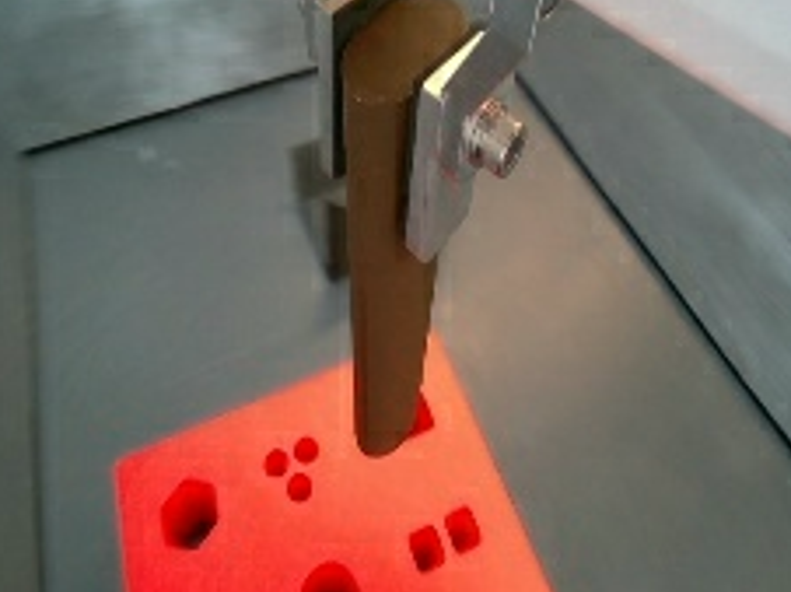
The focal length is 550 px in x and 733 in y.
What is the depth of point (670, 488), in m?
0.405
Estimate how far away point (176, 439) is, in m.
0.361
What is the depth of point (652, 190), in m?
0.523
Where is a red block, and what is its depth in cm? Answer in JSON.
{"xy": [281, 583], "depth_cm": 31.9}
